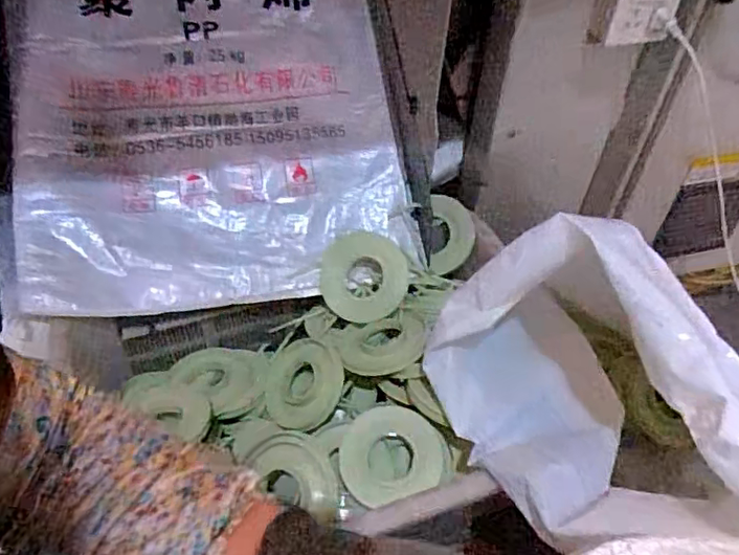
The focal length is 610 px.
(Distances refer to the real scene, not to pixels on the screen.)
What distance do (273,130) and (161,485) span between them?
2.282 ft

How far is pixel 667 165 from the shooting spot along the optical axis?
0.931m

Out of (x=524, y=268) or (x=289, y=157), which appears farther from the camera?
(x=289, y=157)

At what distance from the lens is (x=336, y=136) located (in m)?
0.961

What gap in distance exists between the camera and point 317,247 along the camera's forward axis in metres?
0.919

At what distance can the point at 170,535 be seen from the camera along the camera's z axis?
1.090 feet

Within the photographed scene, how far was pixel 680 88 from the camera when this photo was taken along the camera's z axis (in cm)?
81.3

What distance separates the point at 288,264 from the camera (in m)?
0.910

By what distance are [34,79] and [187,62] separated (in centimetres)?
21.9

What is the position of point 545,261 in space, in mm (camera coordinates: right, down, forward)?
(187, -17, 650)

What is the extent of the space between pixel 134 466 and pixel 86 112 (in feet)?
2.306

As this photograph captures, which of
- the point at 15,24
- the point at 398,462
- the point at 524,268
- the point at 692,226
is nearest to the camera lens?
the point at 524,268

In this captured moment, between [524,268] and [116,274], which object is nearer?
[524,268]

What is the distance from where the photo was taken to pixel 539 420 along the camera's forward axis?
71.4 centimetres

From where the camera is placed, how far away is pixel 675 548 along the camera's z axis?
1.425 feet

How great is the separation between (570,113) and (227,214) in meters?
0.513

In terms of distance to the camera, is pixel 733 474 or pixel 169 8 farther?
pixel 169 8

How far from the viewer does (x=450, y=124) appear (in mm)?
989

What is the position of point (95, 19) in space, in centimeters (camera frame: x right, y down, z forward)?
(-41.7, -39.3, 92.3)

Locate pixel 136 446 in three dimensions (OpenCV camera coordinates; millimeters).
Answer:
(-142, 103, 370)

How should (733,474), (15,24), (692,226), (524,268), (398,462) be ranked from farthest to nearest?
1. (692,226)
2. (15,24)
3. (398,462)
4. (524,268)
5. (733,474)

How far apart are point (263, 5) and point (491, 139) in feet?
1.386

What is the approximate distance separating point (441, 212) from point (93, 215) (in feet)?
1.694
